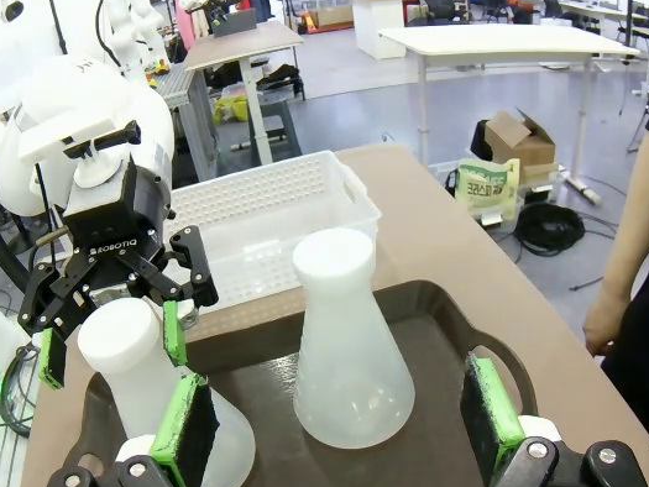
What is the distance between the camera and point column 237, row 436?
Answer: It's roughly 0.33 m from the lens.
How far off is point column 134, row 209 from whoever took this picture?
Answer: Somewhere near 0.29 m.
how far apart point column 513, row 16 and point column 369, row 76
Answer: 2.63 m
